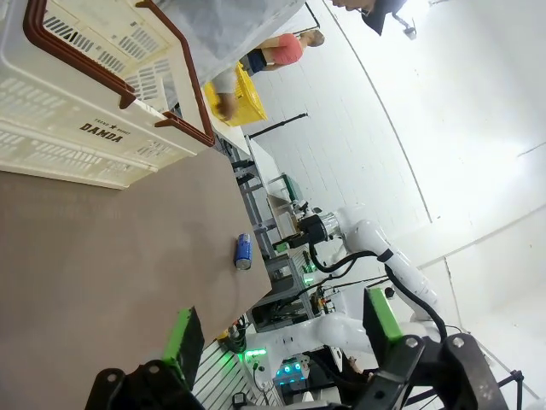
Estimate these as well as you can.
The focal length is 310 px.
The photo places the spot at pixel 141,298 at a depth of 0.49 meters.
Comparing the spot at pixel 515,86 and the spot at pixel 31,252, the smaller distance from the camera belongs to the spot at pixel 31,252.
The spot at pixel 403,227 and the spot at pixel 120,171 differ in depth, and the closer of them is the spot at pixel 120,171.
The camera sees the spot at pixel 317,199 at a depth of 4.62 meters.
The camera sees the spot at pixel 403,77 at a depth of 4.05 meters.
